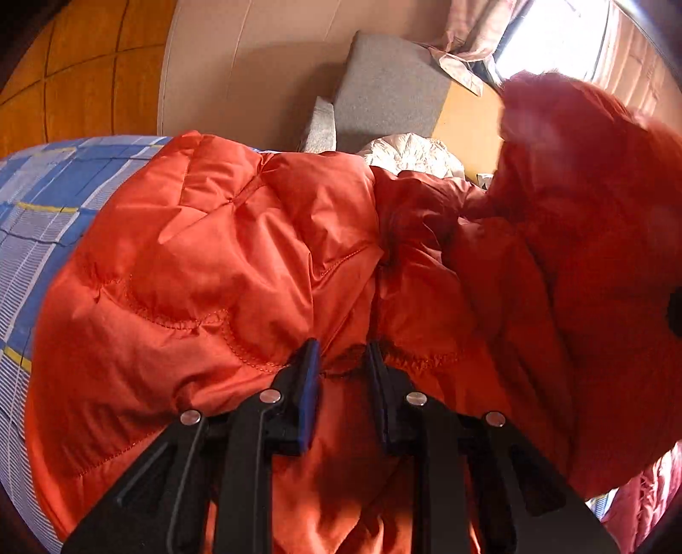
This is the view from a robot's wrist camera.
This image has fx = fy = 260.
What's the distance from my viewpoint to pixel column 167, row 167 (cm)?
13.3 cm
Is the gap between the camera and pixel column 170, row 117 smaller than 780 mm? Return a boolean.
false
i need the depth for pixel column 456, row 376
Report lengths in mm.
105 mm
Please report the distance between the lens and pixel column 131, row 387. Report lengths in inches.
3.1 in
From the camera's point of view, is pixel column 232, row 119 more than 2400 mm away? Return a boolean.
false
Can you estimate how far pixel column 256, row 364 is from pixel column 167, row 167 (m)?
0.139 m
